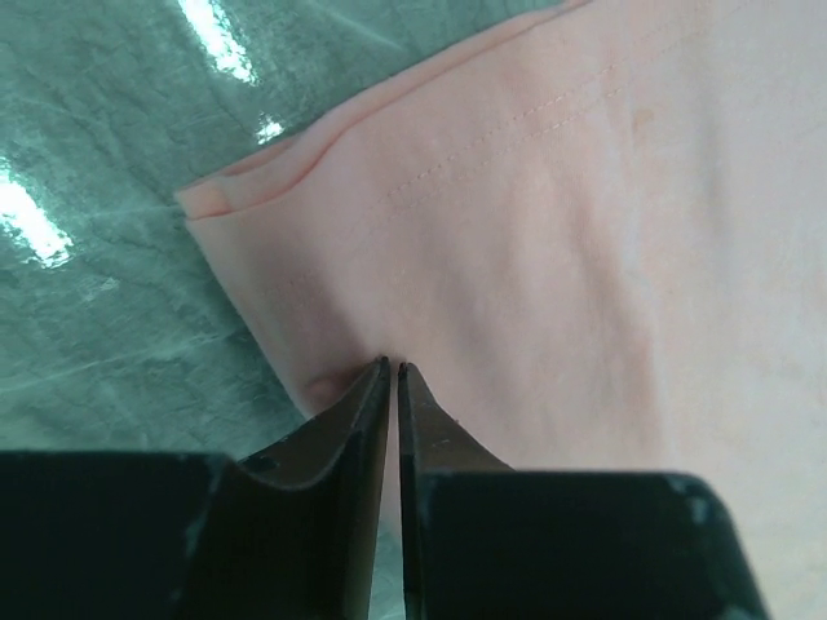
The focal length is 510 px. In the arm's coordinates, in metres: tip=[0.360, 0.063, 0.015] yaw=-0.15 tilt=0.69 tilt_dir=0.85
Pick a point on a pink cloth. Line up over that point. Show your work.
Pink cloth: at (566, 216)
Spot straight below the gripper: (386, 367)
Error right in the image ≈ 0.059 m
Error up in the image ≈ 0.043 m
Image right, in the arm's axes = (cos(yaw), sin(yaw)) = (cos(-0.15), sin(-0.15)) = (0.989, -0.149)
Image up, in the arm's axes = (-sin(yaw), cos(yaw)) = (0.149, 0.989)
Move = error right · image right + error up · image up = 0.059 · (0.989, -0.149) + 0.043 · (0.149, 0.989) = (0.065, 0.034) m
New position = tip + move = (0.360, 0.063) + (0.065, 0.034) = (0.425, 0.097) m
Distance to move = √(0.065² + 0.034²) = 0.073 m
Already lined up (within 0.02 m)? 0.073 ≥ 0.02, so no
